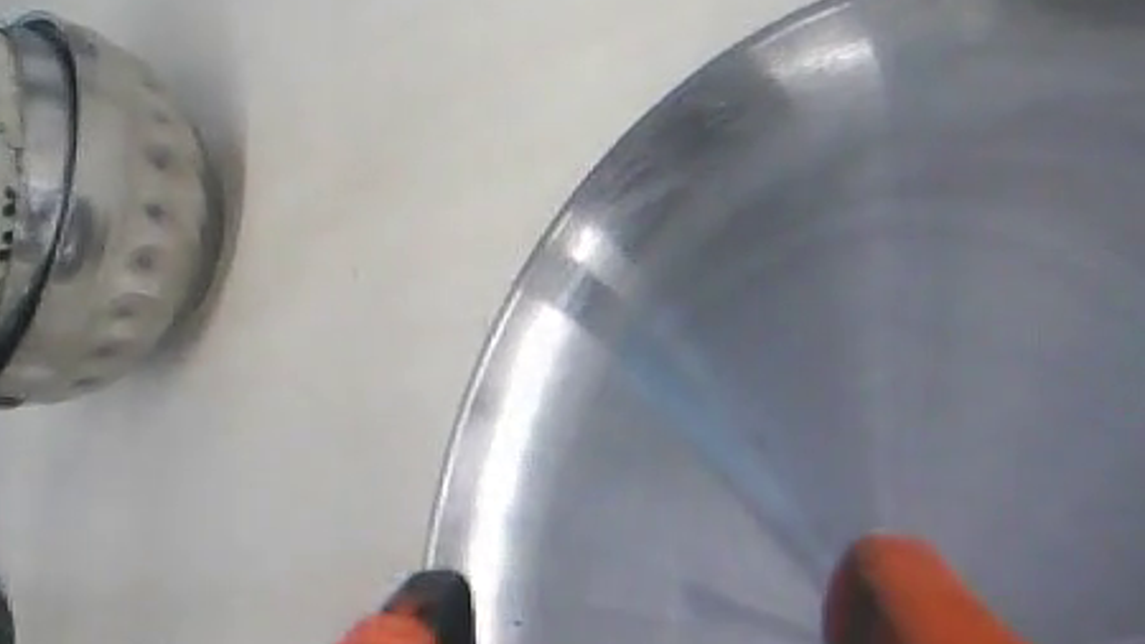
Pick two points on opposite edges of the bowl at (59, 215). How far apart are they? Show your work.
Physical span ≈ 12.7 cm
Edges: (25, 404), (73, 25)
Apparent span = √((73 − 25)² + (404 − 25)²) = 382 px
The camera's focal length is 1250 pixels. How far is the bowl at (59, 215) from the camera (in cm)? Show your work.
Distance from the camera = focal length × physical span ÷ apparent span = 1250 × 12.7 ÷ 382 = 41.6 cm
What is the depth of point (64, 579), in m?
0.502
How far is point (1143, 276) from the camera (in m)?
0.213
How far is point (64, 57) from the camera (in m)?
0.408
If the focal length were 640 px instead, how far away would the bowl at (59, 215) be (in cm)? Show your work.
Distance from the camera = focal length × physical span ÷ apparent span = 640 × 12.7 ÷ 382 = 21.3 cm
